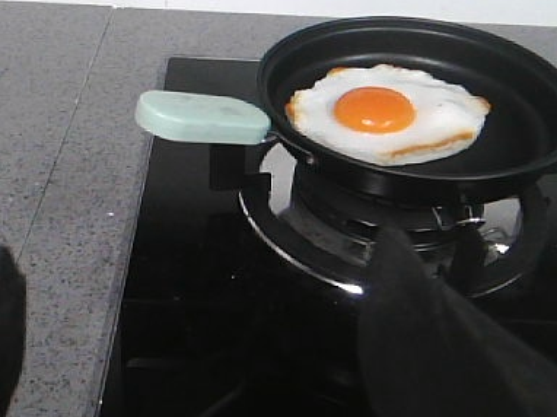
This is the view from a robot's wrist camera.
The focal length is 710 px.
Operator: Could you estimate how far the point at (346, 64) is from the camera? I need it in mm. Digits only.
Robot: 447
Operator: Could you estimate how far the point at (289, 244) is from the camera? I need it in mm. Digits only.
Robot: 393
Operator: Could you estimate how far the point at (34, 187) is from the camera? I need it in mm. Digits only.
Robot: 431
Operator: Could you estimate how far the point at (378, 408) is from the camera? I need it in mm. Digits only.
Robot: 116
